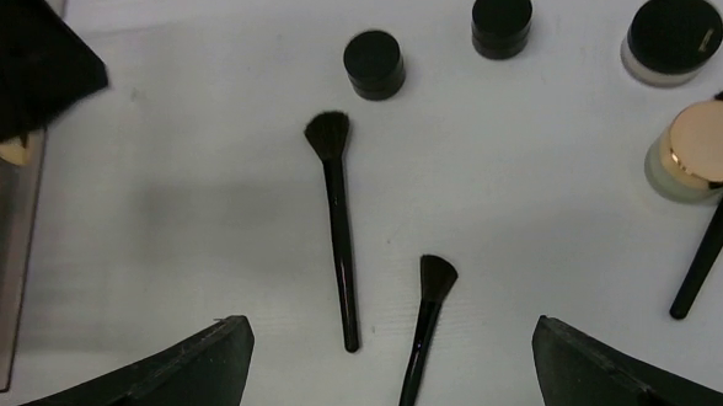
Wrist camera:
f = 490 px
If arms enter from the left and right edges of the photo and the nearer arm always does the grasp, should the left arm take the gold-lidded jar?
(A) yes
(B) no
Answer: (B) no
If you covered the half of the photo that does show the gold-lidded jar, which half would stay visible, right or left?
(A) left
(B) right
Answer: (A) left
